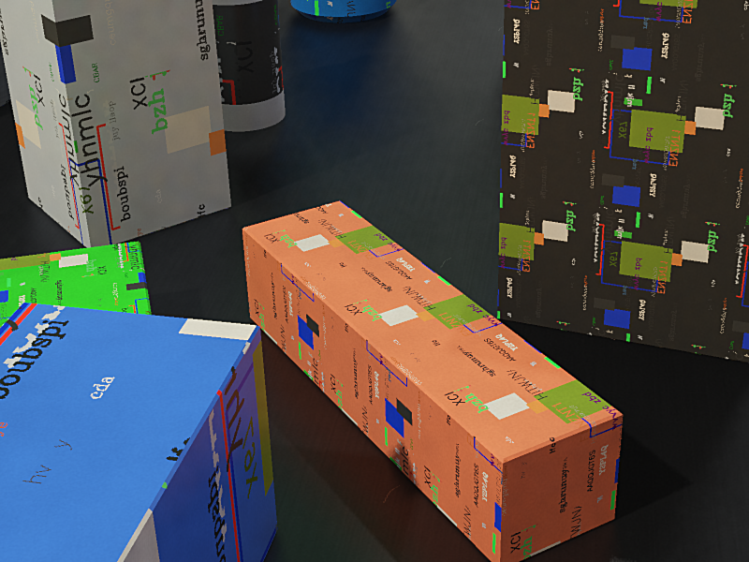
depth of the box located at (436, 382)
A: 38.6 cm
B: 24.4 cm
C: 61.1 cm
Answer:
A
depth of the spot at (416, 250)
A: 84.3 cm
B: 54.7 cm
Answer:
B
depth of the spot at (238, 273)
A: 85.1 cm
B: 53.3 cm
C: 216.9 cm
D: 135.9 cm
Answer:
B
depth of the spot at (231, 111)
A: 18.4 cm
B: 9.7 cm
C: 34.9 cm
D: 66.2 cm
Answer:
D
